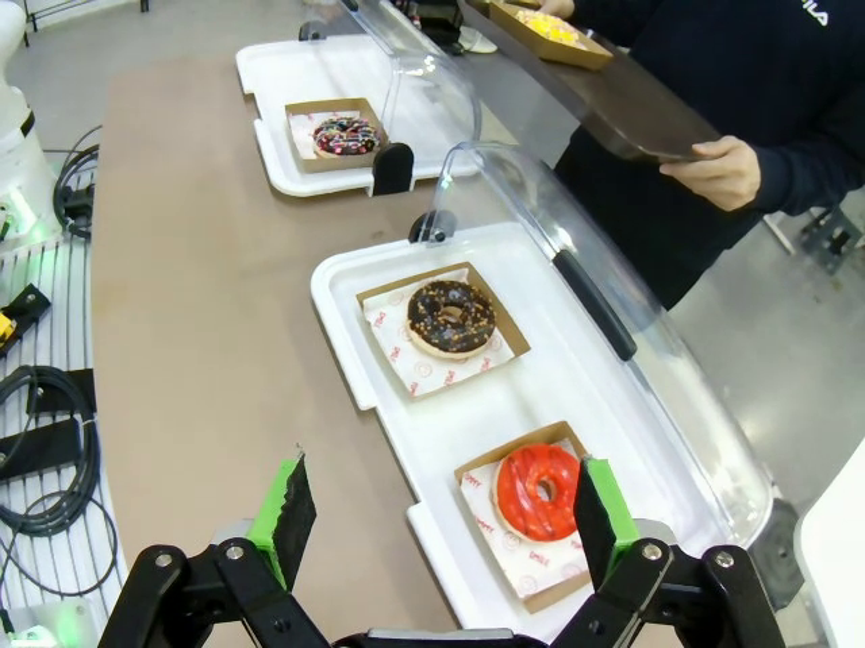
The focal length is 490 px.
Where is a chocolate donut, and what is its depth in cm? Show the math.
Position in the image: (452, 317)
Opposite edges: (408, 319), (493, 319)
Apparent size = 493 - 408 = 85 px
Actual size ≈ 9.0 cm
Distance from the camera = focal length · actual size / apparent size = 490 · 9.0 / 85 = 51.9 cm
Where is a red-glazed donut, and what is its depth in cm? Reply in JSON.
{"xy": [533, 469], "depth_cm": 42.4}
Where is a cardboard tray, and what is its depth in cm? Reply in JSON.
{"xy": [358, 104], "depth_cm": 68.9}
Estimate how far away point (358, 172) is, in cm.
61.2
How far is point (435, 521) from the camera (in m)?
0.396
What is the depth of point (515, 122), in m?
2.466
